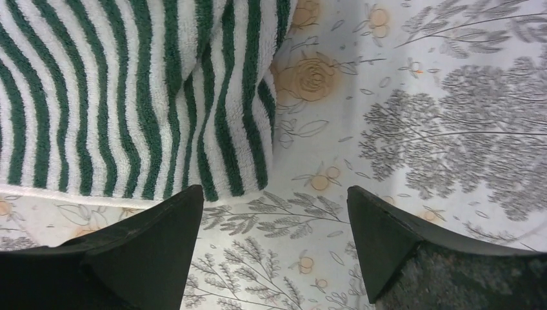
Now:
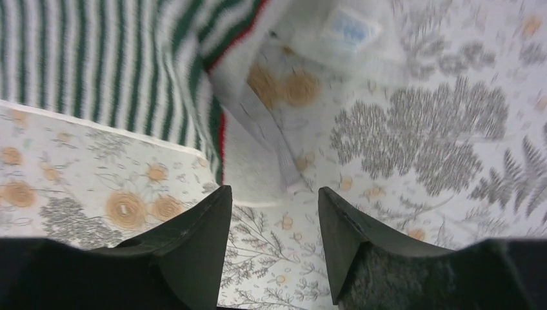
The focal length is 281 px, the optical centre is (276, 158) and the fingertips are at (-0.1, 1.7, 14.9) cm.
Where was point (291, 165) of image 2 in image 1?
[305, 185]
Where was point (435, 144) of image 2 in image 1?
[515, 146]
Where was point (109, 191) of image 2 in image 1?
[73, 227]
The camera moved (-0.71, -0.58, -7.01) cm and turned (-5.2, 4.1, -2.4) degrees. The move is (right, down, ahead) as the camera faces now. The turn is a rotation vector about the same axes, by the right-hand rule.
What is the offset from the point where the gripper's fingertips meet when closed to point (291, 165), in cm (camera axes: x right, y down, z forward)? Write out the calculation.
Match in image 1: (305, 185)
Lens distortion: small
Without the rotation = (305, 185) rotated by (5.2, -4.1, 2.4) degrees = (284, 160)
Parallax in x = 284 - 291 = -7 px, too small to triangulate
Depth by eye ≈ 26.0 cm
Right of the camera = (x - centre x) × depth / focal length = (291 - 276) × 26.0 / 281 = 1.4 cm
Down from the camera = (y - centre y) × depth / focal length = (165 - 158) × 26.0 / 281 = 0.6 cm
From the fingertips = (right, down, depth) - fingertips = (1.4, 0.6, 26.0) - (-0.1, 1.7, 14.9) = (1.5, -1.1, 11.1) cm
Between the fingers? no
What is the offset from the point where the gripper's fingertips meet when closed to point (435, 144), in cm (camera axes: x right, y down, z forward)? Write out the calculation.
Match in image 1: (515, 146)
Lens distortion: small
Without the rotation = (515, 146) rotated by (5.2, -4.1, 2.4) degrees = (484, 131)
Parallax in x = 484 - 435 = 49 px
Pixels from centre = 484 - 276 = 208 px
Depth = (focal length × move right - pixels from centre × move ahead) / parallax = (281 × (-0.71) - 208 × (-7.01)) / 49 = (-199.51 - (-1458.08)) / 49 = 1258.57 / 49 = 25.7 cm
Right of the camera ≈ 14.8 cm
Down from the camera ≈ -1.2 cm
From the fingertips = (right, down, depth) - fingertips = (14.8, -1.2, 25.7) - (-0.1, 1.7, 14.9) = (14.9, -2.9, 10.8) cm
Between the fingers? no
